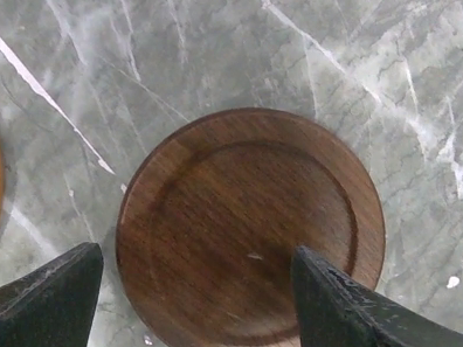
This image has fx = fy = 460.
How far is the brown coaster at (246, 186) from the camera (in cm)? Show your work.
Actual size ≈ 8.9 cm
Edge pixels: (152, 330), (341, 141)
Size in pixels = √((341 - 152)² + (330 - 141)²) = 267 px
Distance = focal length × actual size / size in pixels = 460 × 8.9 / 267 = 15.3 cm
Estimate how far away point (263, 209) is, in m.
0.151
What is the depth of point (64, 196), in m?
0.154
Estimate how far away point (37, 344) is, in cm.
9.9
